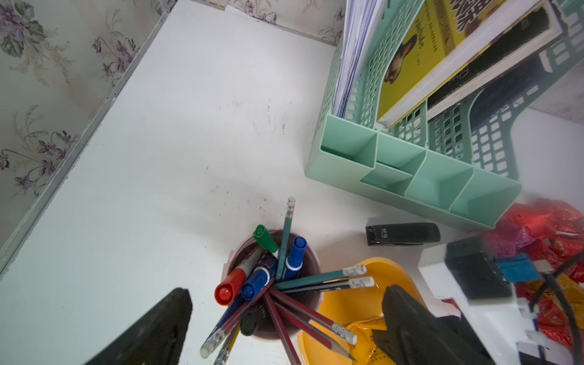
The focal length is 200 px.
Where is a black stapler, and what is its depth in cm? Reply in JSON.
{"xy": [403, 233], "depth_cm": 32.2}
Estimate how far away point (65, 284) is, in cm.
26.2
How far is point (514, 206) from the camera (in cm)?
39.1
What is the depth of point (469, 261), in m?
0.144
